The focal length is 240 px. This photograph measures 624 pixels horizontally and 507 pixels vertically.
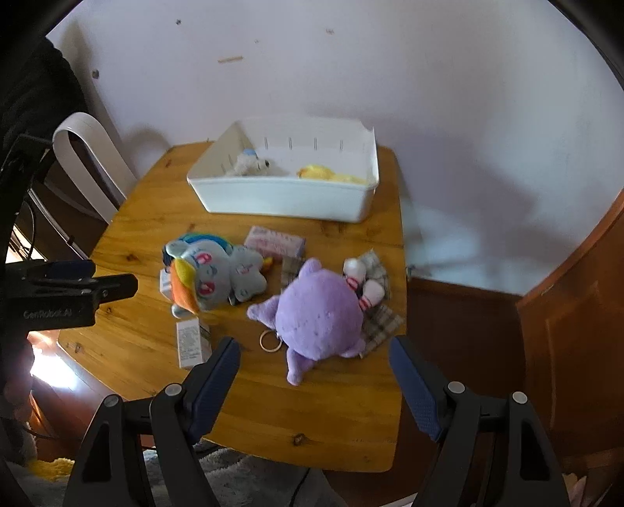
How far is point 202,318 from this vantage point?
0.288 m

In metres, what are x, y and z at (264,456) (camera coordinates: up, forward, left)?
(-0.207, 0.203, 0.056)

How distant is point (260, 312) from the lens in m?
0.247

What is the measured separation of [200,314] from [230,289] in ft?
0.197

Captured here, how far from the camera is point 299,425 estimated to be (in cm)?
22.7

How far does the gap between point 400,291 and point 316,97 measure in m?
0.462

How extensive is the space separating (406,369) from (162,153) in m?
0.755

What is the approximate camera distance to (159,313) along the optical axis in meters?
0.291

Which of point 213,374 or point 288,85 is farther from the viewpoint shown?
point 288,85

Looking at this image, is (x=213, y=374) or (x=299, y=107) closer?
(x=213, y=374)

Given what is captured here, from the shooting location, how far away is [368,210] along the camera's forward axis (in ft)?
1.191

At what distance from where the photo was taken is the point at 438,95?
373 millimetres

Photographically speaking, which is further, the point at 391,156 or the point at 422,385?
the point at 391,156

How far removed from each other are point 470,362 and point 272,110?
1.185m

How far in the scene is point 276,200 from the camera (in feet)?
1.165

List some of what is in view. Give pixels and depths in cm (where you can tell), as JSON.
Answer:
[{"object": "plaid cloth", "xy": [376, 312]}, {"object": "grey rainbow-maned pony plush", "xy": [218, 273], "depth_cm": 26.4}, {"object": "purple plush", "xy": [320, 312]}, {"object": "white bin", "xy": [285, 199], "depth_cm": 35.1}]

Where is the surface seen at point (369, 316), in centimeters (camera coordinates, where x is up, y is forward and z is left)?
(-5.8, 29.1, -6.9)

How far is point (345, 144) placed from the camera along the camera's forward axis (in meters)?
0.503
